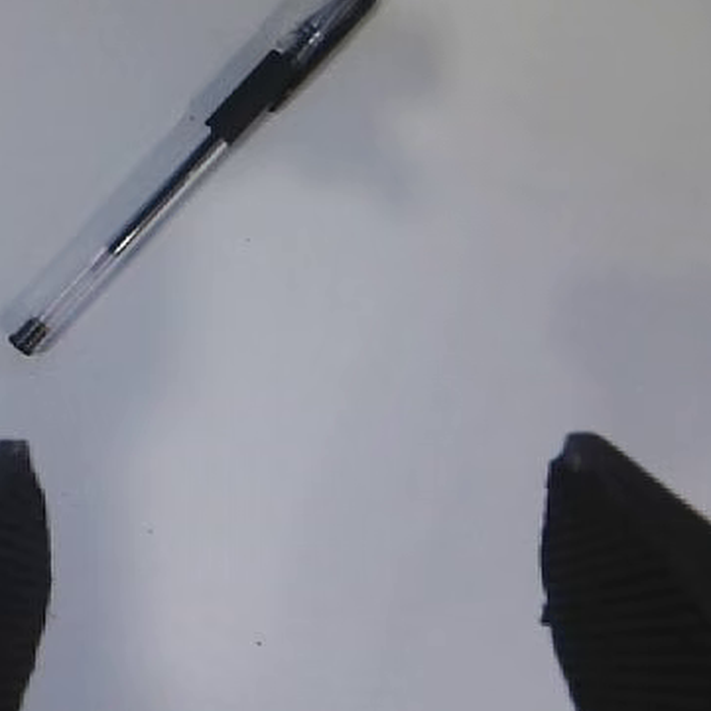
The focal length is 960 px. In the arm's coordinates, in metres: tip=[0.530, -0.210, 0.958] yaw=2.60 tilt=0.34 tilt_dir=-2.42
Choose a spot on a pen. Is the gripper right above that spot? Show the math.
Pen: pixel (325, 8)
Where the gripper would land: (220, 291)
Offset right in the picture ≈ 0.032 m
Offset up in the picture ≈ 0.083 m
Picture right, in the arm's axes = (cos(yaw), sin(yaw)) = (cos(2.60), sin(2.60)) = (-0.857, 0.516)
Picture up, in the arm's axes = (-sin(yaw), cos(yaw)) = (-0.516, -0.857)
Move = offset right * picture right + offset up * picture up = 0.032 * (-0.857, 0.516) + 0.083 * (-0.516, -0.857) = (-0.070, -0.055) m
New position = tip + move = (0.530, -0.210) + (-0.070, -0.055) = (0.460, -0.265) m
Distance to move = sqrt((-0.070)^2 + (-0.055)^2) = 0.089 m
Lined up (within 0.02 m)? 0.089 >= 0.02, so no
